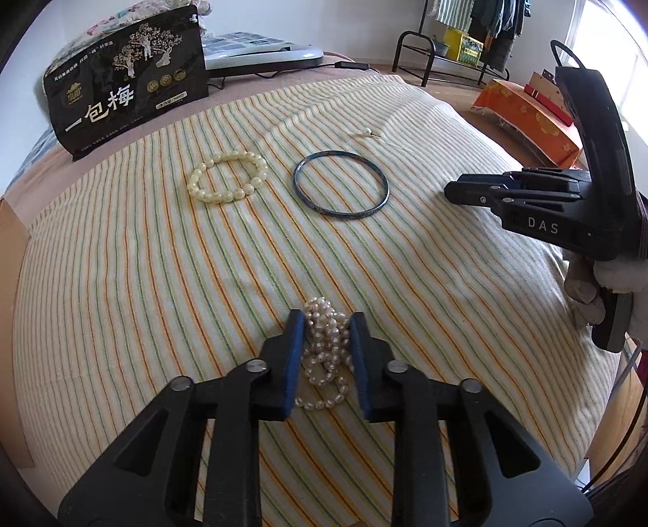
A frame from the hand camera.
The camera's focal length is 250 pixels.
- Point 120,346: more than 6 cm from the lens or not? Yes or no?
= yes
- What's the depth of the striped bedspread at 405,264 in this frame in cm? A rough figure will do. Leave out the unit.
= 14
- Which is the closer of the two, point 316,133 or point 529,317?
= point 529,317
